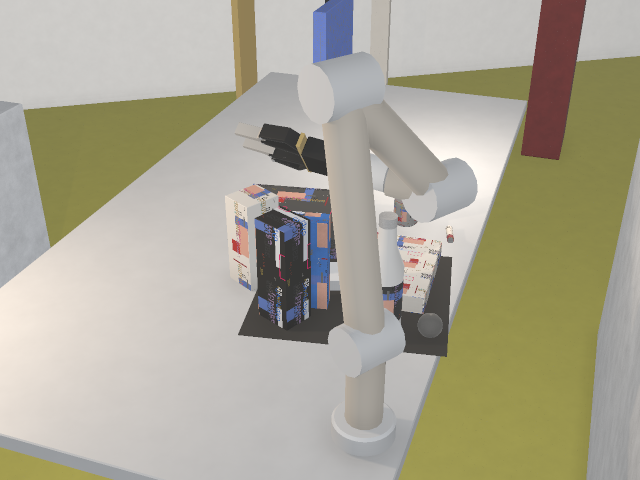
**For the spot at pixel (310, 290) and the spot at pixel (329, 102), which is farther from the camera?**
That's the spot at pixel (310, 290).

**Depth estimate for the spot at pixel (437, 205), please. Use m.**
The depth is 1.1m.

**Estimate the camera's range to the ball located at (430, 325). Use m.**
It's roughly 1.3m from the lens.

